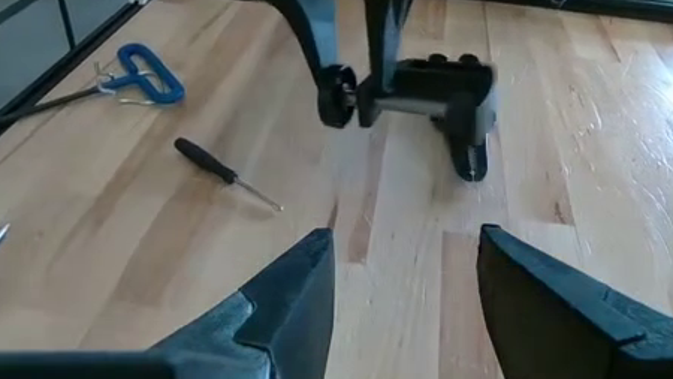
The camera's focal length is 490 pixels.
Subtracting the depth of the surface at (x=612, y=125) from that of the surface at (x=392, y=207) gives -3 inches.
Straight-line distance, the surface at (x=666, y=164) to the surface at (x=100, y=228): 16 inches.
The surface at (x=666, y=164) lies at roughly 14 inches from the camera.
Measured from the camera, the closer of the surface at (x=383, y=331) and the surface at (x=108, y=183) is the surface at (x=383, y=331).
